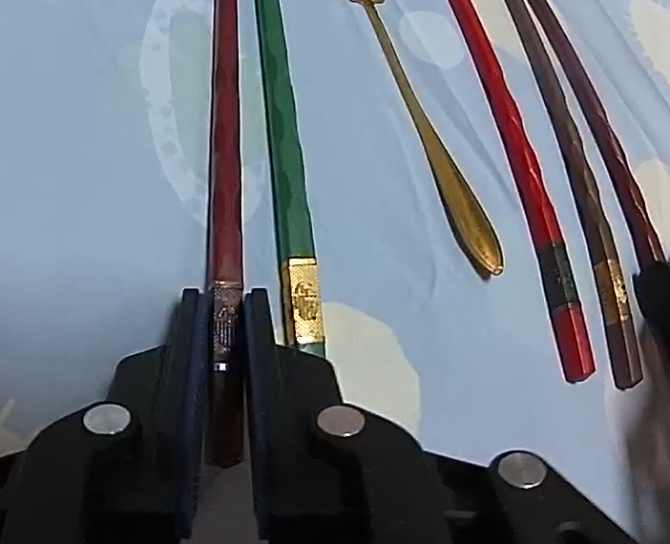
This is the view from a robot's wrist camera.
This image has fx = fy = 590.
Check whether the distance from the camera to the point at (459, 369) exceeds 0.07 metres. Answer in JSON.
=> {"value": true}
Check whether the distance from the camera to the point at (186, 147) exceeds 0.09 metres. Answer in JSON.
=> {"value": true}
Check whether the distance from the camera to the point at (78, 170) exceeds 0.2 metres. Answer in JSON.
=> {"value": false}
Check whether the distance from the camera to the point at (621, 436) exceeds 0.11 metres. Answer in JSON.
=> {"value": true}
Check whether the distance from the camera to the point at (83, 452) exceeds 0.029 metres. Answer in JSON.
=> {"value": true}
Check whether the distance from the camera to the point at (26, 351) exceeds 0.17 metres. Answer in JSON.
=> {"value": false}
Find the depth of the point at (460, 289). In metres, please. Answer in JSON.
=> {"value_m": 0.154}
